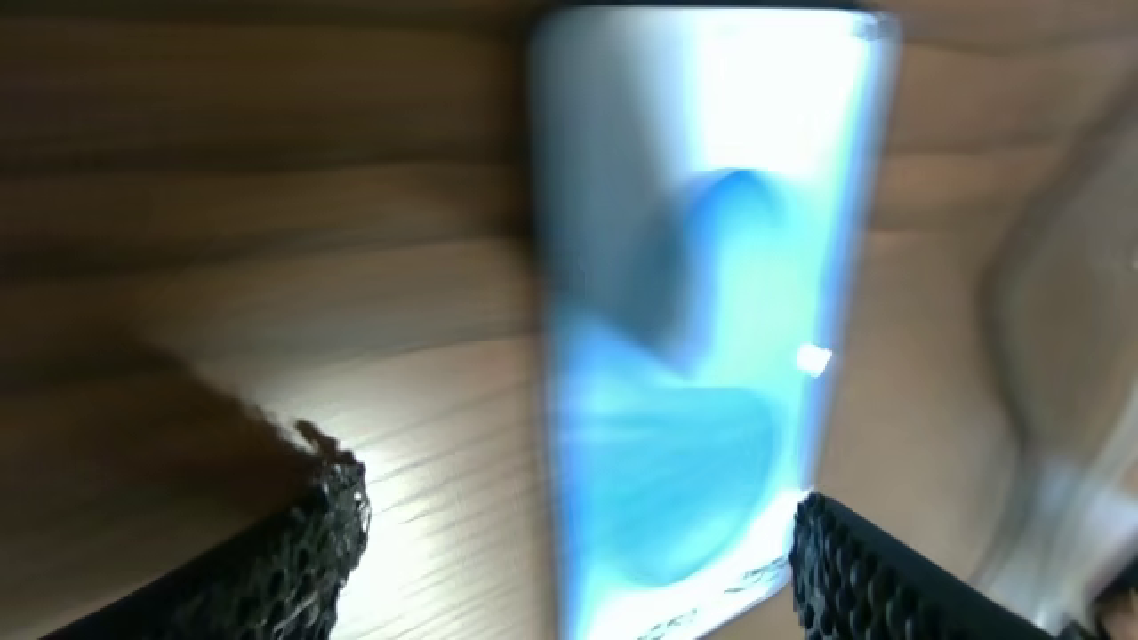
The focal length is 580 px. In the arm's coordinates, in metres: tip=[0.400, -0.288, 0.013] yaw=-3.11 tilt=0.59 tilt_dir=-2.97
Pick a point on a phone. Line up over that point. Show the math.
Phone: at (708, 105)
Spot straight below the gripper: (507, 461)
Offset right in the image ≈ 0.040 m
Offset up in the image ≈ 0.065 m
Image right, in the arm's axes = (cos(yaw), sin(yaw)) = (cos(-3.11), sin(-3.11)) = (-1.000, -0.032)
Image up, in the arm's axes = (-sin(yaw), cos(yaw)) = (0.032, -1.000)
Move = offset right * image right + offset up * image up = 0.040 * (-1.000, -0.032) + 0.065 * (0.032, -1.000) = (-0.038, -0.066) m
Target = tip + move = (0.400, -0.288) + (-0.038, -0.066) = (0.362, -0.354) m
Length of the move = sqrt((-0.038)^2 + (-0.066)^2) = 0.076 m
Already lined up (within 0.02 m)? 0.076 >= 0.02, so no
